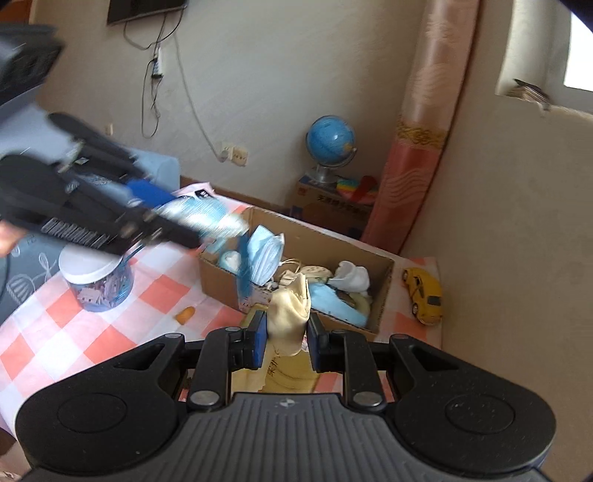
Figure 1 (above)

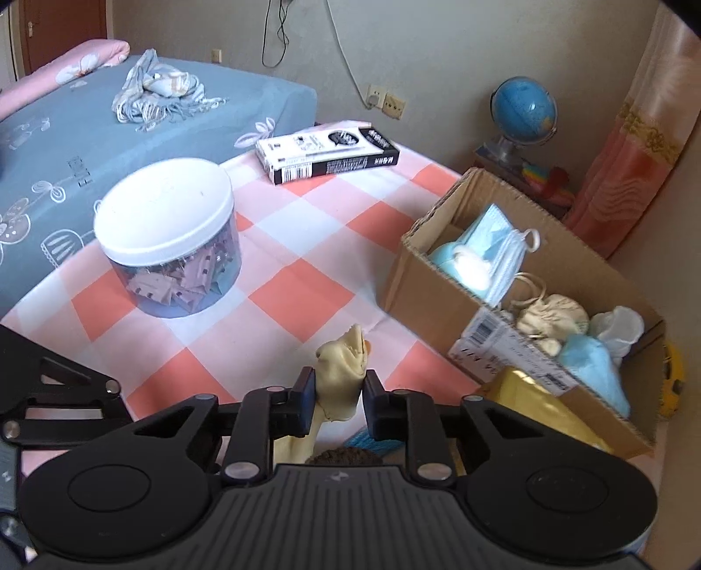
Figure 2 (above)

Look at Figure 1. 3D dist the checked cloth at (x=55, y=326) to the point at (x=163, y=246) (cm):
22
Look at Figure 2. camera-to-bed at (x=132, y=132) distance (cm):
52
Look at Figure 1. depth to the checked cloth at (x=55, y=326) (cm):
27
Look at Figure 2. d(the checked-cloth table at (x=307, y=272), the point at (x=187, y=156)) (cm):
53
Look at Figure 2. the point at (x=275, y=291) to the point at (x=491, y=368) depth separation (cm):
5
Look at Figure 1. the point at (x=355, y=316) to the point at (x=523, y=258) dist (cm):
21
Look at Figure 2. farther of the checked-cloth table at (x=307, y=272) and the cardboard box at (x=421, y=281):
checked-cloth table
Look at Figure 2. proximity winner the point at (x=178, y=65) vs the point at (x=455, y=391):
point at (x=455, y=391)
